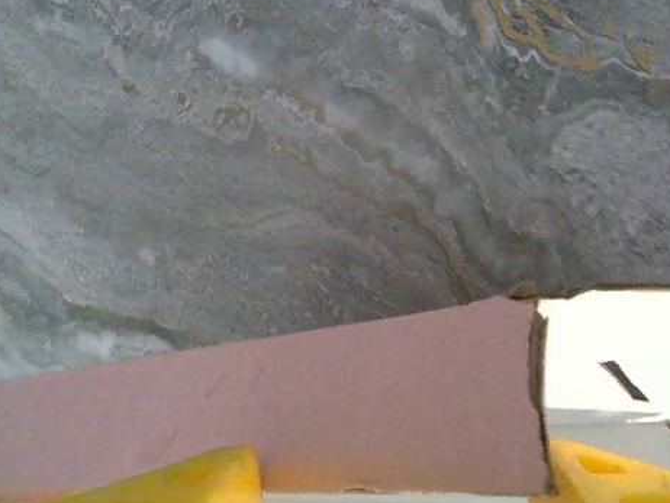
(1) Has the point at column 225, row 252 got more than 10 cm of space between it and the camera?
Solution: yes
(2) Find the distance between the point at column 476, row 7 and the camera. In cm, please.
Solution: approx. 17.6 cm
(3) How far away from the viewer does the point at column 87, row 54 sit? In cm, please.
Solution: approx. 28.3 cm
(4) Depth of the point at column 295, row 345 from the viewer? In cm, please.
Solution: approx. 10.5 cm
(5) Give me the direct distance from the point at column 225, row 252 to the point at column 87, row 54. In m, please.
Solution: approx. 0.119 m
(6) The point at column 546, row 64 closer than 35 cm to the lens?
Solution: yes
